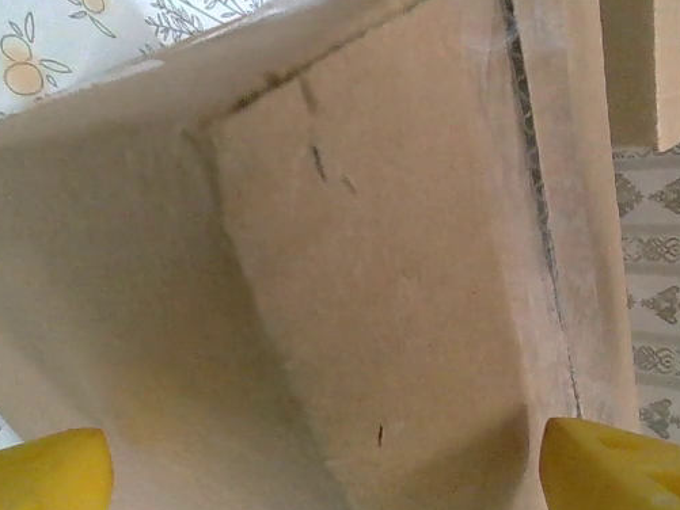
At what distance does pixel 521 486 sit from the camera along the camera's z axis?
3.99 inches

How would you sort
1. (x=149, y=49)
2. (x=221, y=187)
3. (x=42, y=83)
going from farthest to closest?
(x=149, y=49)
(x=42, y=83)
(x=221, y=187)

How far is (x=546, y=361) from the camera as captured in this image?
10.8 centimetres

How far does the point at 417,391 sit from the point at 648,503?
0.099ft

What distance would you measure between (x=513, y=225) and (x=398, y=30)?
41 mm

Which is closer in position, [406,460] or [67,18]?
[406,460]

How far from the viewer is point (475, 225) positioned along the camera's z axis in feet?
0.275

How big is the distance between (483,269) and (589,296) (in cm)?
5.4

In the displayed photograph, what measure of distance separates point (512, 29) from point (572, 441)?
0.068 m

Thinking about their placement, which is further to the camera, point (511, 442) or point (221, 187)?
point (511, 442)

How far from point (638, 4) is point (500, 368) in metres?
0.174

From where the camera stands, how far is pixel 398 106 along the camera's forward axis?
0.069 metres

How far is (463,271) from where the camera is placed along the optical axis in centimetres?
8.2

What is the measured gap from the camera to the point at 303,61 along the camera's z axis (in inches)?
2.38

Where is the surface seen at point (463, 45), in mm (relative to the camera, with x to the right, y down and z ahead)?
(18, -32, 80)

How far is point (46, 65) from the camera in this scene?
0.602 feet

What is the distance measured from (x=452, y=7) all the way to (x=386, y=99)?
0.023 meters

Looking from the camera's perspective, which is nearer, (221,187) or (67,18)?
(221,187)

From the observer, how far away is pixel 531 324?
0.334 feet

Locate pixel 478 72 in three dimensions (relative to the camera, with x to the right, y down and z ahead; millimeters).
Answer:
(21, -28, 83)

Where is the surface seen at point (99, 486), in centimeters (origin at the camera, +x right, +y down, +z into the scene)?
(-4.2, 4.0, 8.9)

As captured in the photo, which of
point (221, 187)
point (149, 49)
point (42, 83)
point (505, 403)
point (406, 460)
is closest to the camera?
point (221, 187)

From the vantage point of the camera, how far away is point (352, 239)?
6.3cm
